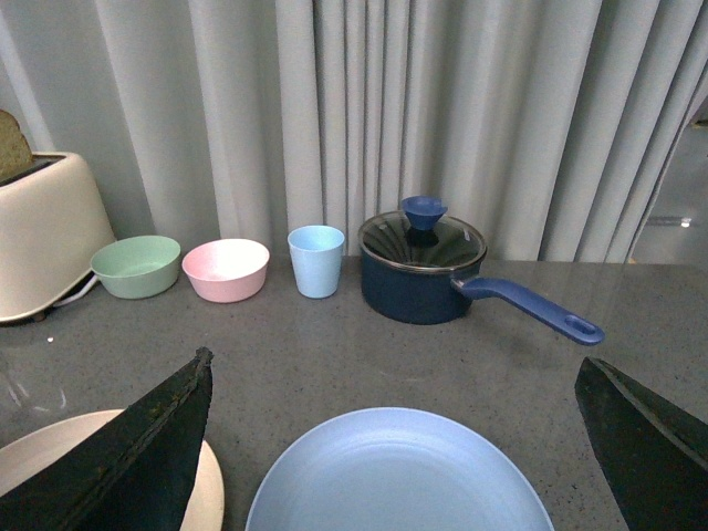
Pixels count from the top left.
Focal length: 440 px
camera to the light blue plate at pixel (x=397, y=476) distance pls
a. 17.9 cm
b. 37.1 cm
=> b
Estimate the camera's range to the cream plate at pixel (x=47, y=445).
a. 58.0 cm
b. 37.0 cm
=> b
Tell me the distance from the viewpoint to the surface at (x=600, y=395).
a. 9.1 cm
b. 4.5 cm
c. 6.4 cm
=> a
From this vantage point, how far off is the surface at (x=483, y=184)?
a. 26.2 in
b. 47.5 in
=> a
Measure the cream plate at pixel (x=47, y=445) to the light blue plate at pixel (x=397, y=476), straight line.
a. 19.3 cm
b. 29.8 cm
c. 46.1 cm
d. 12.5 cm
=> b
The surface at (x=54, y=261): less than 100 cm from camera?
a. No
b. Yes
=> b
